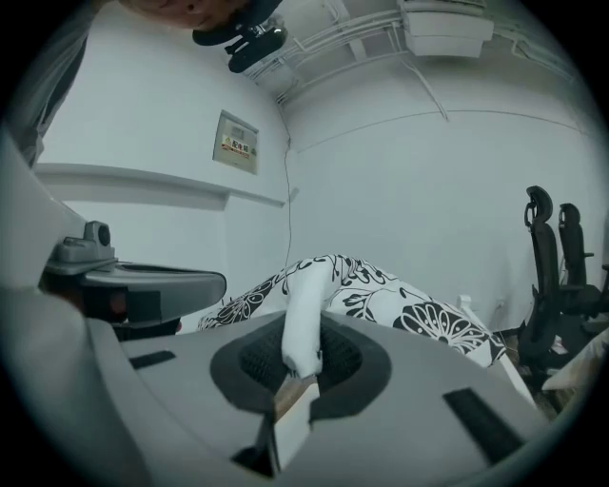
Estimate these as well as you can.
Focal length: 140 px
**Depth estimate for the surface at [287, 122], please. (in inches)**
60.2 inches

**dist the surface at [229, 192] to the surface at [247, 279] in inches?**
28.0 inches

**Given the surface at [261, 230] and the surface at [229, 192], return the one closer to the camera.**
the surface at [229, 192]

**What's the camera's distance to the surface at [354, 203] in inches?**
46.9 inches

